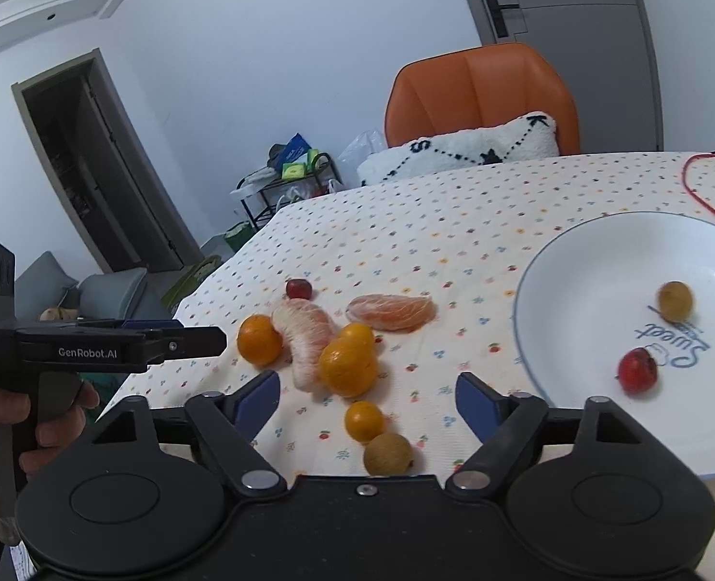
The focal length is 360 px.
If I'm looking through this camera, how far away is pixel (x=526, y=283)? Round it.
Approx. 21 cm
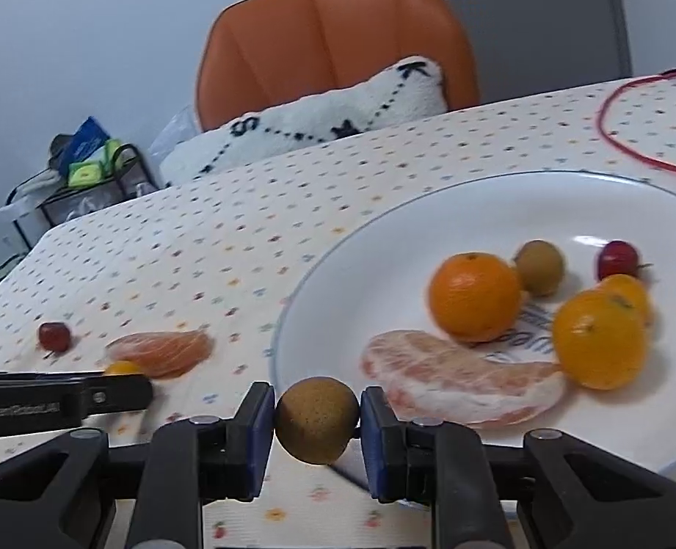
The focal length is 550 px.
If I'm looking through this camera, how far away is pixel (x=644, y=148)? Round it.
Approx. 36 cm
